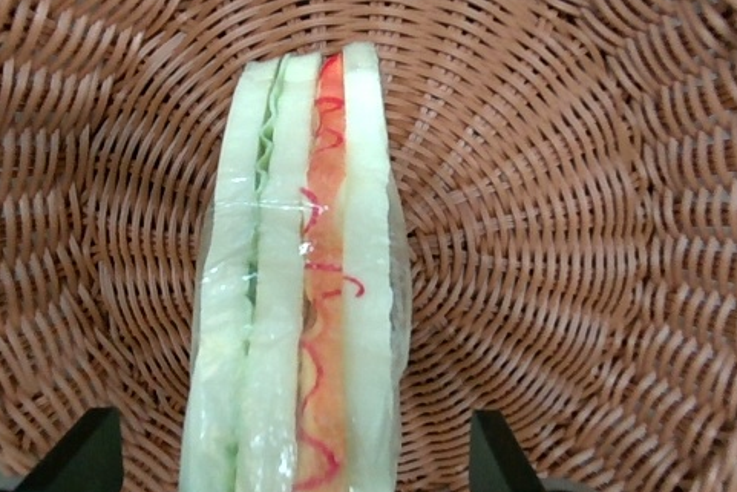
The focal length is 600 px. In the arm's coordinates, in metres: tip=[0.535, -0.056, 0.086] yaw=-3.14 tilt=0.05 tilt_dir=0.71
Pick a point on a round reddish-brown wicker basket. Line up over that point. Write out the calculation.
Round reddish-brown wicker basket: at (607, 74)
Where the gripper would land: (300, 419)
Error right in the picture ~ 0.107 m
Error up in the picture ~ 0.095 m
Picture right, in the arm's axes = (cos(yaw), sin(yaw)) = (cos(-3.14), sin(-3.14)) = (-1.000, -0.002)
Picture up, in the arm's axes = (-sin(yaw), cos(yaw)) = (0.002, -1.000)
Move = error right * picture right + error up * picture up = 0.107 * (-1.000, -0.002) + 0.095 * (0.002, -1.000) = (-0.107, -0.095) m
Goal = tip + move = (0.535, -0.056) + (-0.107, -0.095) = (0.428, -0.151) m
Distance to move = sqrt((-0.107)**2 + (-0.095)**2) = 0.143 m
Lined up before the move (within 0.02 m)? 0.143 >= 0.02, so no
